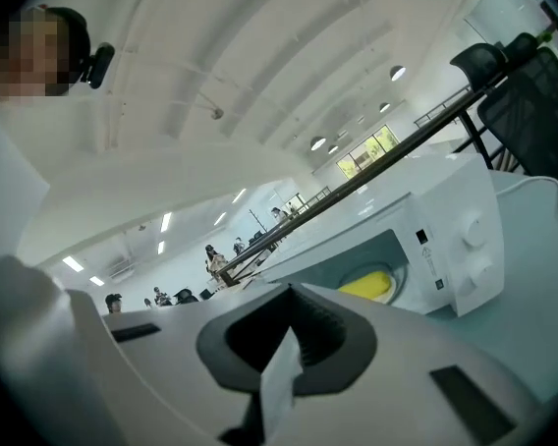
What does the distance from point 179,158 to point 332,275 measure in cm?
333.6

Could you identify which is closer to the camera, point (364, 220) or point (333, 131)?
point (364, 220)

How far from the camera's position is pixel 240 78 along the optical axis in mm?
2164

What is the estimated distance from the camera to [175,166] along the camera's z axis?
2438mm

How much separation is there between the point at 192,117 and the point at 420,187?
3.497 metres

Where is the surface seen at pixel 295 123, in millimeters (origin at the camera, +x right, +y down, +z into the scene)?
(513, -3451, 4496)

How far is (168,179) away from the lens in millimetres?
2277

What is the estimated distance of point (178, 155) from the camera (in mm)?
2540

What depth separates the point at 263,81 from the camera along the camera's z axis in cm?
245.1

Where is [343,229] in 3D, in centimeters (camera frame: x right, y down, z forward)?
(9.9, 1.1, 21.6)

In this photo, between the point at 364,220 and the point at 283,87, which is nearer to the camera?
the point at 364,220

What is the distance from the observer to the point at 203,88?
191.3 cm

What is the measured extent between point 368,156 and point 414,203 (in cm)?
607.1

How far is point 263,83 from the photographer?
2491 mm

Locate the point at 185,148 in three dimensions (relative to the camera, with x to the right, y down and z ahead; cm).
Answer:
(-199.5, -150.9, 265.9)

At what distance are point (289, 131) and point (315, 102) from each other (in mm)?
1347

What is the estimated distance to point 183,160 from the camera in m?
2.591

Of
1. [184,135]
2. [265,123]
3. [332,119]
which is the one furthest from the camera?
[332,119]

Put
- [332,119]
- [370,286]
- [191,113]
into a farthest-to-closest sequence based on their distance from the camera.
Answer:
1. [332,119]
2. [191,113]
3. [370,286]

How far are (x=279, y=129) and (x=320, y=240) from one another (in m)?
5.195

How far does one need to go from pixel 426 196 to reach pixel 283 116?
4.971 m

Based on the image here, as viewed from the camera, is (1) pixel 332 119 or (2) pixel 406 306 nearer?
(2) pixel 406 306

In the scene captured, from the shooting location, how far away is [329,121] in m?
4.759
